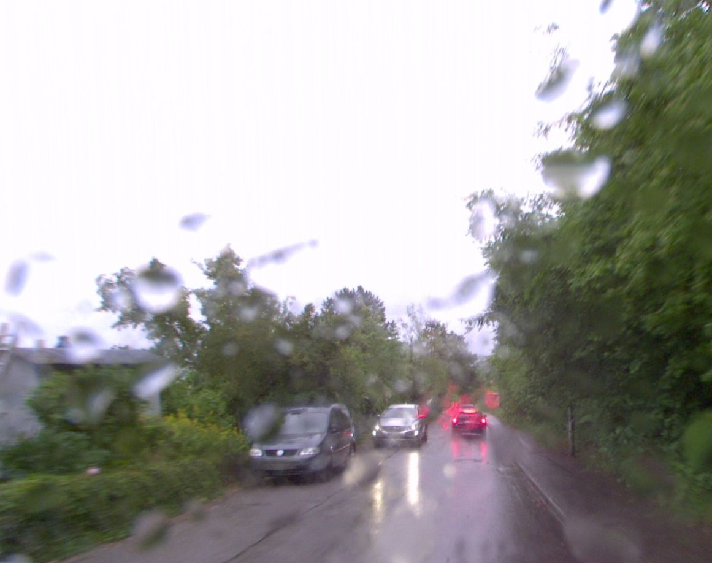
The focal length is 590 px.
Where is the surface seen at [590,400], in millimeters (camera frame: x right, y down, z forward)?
(4951, 2391, 11797)

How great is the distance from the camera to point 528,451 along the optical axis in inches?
721

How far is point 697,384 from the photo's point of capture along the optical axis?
27.2 ft

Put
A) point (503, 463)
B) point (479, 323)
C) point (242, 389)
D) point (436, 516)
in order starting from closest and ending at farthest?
point (436, 516) < point (479, 323) < point (503, 463) < point (242, 389)

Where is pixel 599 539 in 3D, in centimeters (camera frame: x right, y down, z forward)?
(256, 264, 560)

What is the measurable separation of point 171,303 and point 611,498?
14225 millimetres

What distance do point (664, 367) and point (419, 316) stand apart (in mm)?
51686

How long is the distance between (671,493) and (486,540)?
3.11 m

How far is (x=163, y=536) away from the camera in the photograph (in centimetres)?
735

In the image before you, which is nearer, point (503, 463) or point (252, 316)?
point (503, 463)

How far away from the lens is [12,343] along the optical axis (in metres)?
12.0

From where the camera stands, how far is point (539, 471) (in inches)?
479

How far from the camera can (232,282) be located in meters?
17.7

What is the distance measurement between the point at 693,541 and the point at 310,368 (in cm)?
1279

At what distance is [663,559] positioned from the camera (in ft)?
15.1

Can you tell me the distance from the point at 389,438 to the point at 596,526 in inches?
660

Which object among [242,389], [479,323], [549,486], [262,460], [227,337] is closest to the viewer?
[549,486]

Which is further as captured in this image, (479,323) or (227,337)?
(227,337)

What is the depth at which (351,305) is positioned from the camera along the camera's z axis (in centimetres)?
7610

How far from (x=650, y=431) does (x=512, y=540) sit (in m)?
4.64

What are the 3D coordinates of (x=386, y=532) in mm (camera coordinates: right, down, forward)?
(351, 3037, 7001)

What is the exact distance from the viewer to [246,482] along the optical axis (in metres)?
13.2

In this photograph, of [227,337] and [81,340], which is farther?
[227,337]
